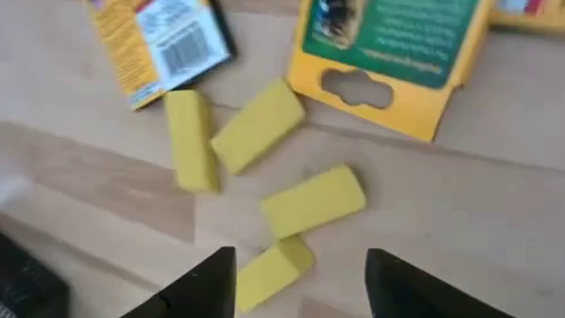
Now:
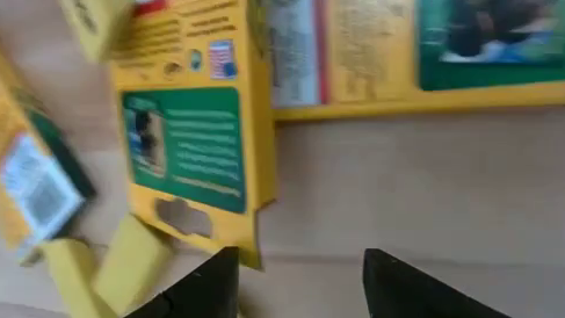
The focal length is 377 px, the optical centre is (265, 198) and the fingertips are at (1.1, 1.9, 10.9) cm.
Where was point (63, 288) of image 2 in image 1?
[176, 138]
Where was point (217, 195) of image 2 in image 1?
[411, 70]
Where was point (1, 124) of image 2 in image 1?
out of view
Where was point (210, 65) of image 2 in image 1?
out of view
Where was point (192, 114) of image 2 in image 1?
out of view
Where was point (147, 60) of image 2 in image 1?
out of view
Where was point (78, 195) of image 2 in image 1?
[226, 52]
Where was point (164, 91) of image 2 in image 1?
out of view
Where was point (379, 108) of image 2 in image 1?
out of view
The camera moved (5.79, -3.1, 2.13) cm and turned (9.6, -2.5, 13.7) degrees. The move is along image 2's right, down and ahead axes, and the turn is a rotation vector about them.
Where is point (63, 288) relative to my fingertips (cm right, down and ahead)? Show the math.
Match in image 1: (176, 138)
Lens distortion: small
Without the rotation = (176, 138) rotated by (-9.6, 2.5, -13.7) degrees = (190, 222)
Parallax in x = 190 - 63 = 127 px
Pixels from centre = 190 - 265 = -75 px
Depth = (focal length × move right - pixels from centre × move ahead) / parallax = (377 × 5.79 - (-75) × 2.13) / 127 = (2182.83 - (-159.75)) / 127 = 2342.58 / 127 = 18.4 cm
Right of the camera = (x - centre x) × depth / focal length = (63 - 265) × 18.4 / 377 = -9.9 cm
Down from the camera = (y - centre y) × depth / focal length = (288 - 198) × 18.4 / 377 = 4.4 cm
From the fingertips = (right, down, depth) - fingertips = (-9.9, 4.4, 18.4) - (1.1, 1.9, 10.9) = (-11.0, 2.5, 7.5) cm
Is that point where the fingertips would close? no
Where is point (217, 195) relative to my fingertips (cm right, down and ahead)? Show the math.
Match in image 1: (411, 70)
Lens distortion: small
Without the rotation = (411, 70) rotated by (-9.6, 2.5, -13.7) degrees = (396, 104)
Parallax in x = 396 - 217 = 179 px
Pixels from centre = 396 - 265 = 131 px
Depth = (focal length × move right - pixels from centre × move ahead) / parallax = (377 × 5.79 - 131 × 2.13) / 179 = (2182.83 - 279.03) / 179 = 1903.8 / 179 = 10.6 cm
Right of the camera = (x - centre x) × depth / focal length = (217 - 265) × 10.6 / 377 = -1.3 cm
Down from the camera = (y - centre y) × depth / focal length = (195 - 198) × 10.6 / 377 = -0.1 cm
From the fingertips = (right, down, depth) - fingertips = (-1.3, -0.1, 10.6) - (1.1, 1.9, 10.9) = (-2.4, -2.0, -0.3) cm
Is that point where the fingertips would close? no
